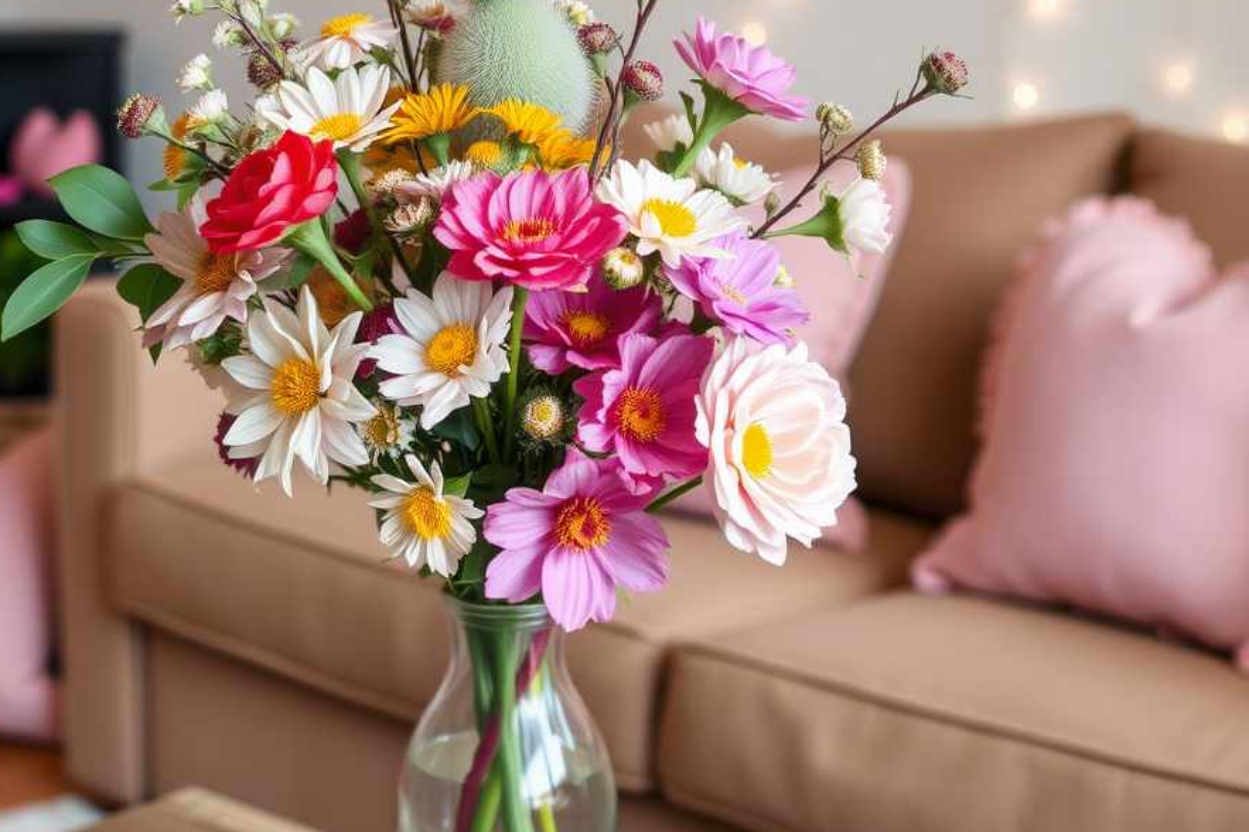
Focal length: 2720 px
How far is the sofa armrest at 92,463 from me, looking through this camera?
Answer: About 2.4 metres.
Pixel 1116,307 — depth?
Answer: About 2.1 metres.
what is distance of pixel 21,106 to the camera
Answer: About 3.5 metres.
